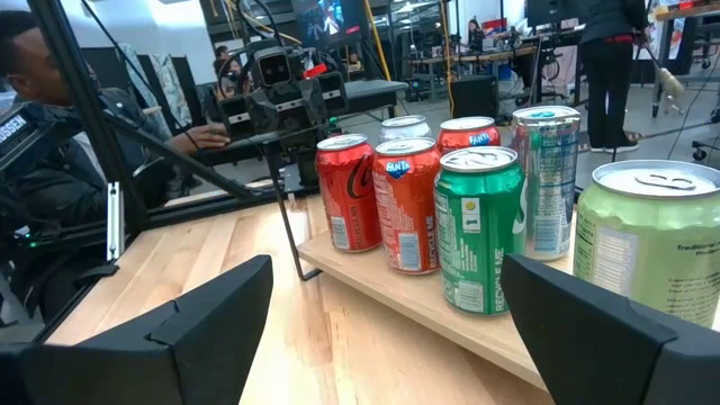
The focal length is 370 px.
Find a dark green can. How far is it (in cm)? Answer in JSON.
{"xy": [480, 183], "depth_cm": 24.8}
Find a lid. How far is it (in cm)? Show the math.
Pixel: (478, 159)
Opposite edges: (441, 163), (516, 155)
Apparent span = sqrt((516 - 441)^2 + (163 - 155)^2) = 75 px
True span ≈ 5.3 cm
Distance from the camera = focal length * true span / apparent span = 370 * 5.3 / 75 = 26.1 cm
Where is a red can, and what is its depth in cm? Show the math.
Pixel: (343, 159)
Opposite edges: (342, 135), (353, 250)
Apparent span = sqrt((353 - 342)^2 + (250 - 135)^2) = 116 px
True span ≈ 12.7 cm
Distance from the camera = focal length * true span / apparent span = 370 * 12.7 / 116 = 40.5 cm
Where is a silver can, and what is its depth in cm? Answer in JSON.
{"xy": [546, 125], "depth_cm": 29.7}
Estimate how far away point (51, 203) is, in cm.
71.4
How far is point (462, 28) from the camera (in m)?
4.098
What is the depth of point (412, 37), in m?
4.184
